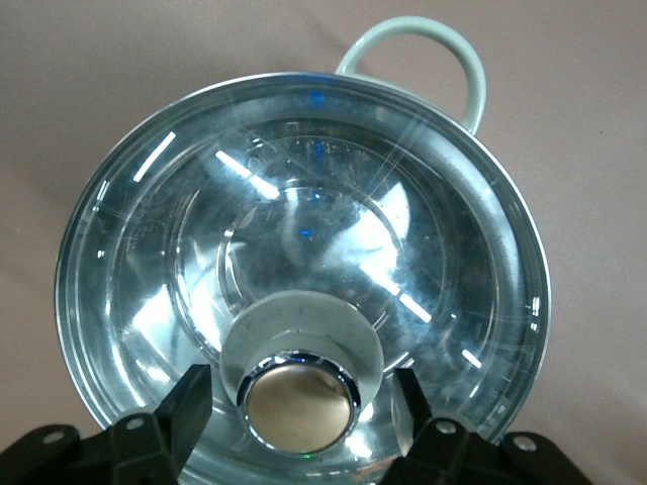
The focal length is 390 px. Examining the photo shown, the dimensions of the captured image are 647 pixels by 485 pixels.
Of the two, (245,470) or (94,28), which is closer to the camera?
(245,470)

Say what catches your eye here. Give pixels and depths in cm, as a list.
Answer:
- rounded metal knob (300, 407): 12.9 cm

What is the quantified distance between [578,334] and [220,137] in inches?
13.37

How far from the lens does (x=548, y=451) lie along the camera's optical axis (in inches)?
3.91

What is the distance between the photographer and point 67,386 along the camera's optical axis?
13.84 inches

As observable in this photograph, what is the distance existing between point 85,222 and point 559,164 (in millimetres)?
324

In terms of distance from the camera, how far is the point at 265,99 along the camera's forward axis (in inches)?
6.57

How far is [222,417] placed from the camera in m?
0.219

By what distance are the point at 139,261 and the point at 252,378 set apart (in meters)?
0.114

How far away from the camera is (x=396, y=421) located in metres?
0.146

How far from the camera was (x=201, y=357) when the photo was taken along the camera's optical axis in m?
0.245

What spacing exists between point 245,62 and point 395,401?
0.252 meters

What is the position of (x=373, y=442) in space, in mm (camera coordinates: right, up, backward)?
(27, -112, -224)

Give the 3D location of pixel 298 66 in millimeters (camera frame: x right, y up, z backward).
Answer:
(-20, 132, -286)

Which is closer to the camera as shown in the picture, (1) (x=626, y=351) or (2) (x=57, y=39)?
(2) (x=57, y=39)

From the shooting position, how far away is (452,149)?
17.5 cm

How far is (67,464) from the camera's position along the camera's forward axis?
9.8 centimetres

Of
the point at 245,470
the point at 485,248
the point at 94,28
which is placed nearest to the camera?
the point at 485,248
